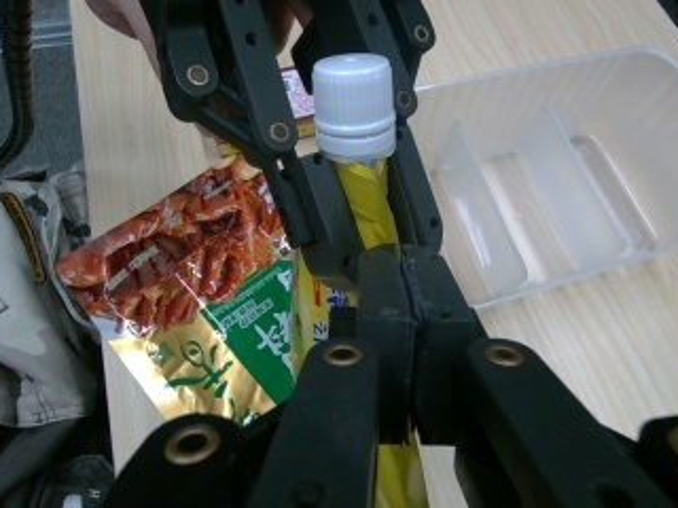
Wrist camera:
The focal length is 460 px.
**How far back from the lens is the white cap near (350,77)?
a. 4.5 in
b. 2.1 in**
a

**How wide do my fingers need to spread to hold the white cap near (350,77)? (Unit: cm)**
2.0 cm.

